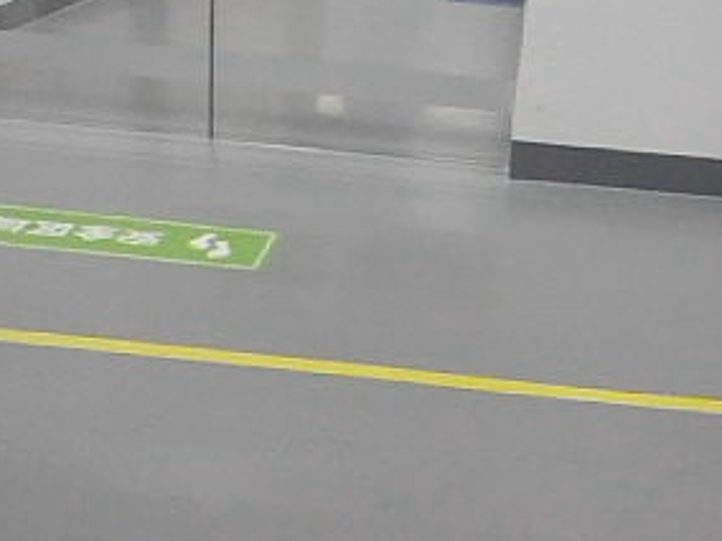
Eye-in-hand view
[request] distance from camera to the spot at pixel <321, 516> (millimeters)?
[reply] About 1841 mm.
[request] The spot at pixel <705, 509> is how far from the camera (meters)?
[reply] 1.914 m.
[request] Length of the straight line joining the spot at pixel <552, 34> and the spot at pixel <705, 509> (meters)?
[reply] roughly 1.906 m
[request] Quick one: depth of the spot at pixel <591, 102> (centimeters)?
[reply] Approximately 355.5 cm.
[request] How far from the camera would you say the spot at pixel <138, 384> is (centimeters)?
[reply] About 221.4 cm.
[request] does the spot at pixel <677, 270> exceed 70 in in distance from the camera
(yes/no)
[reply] Yes.
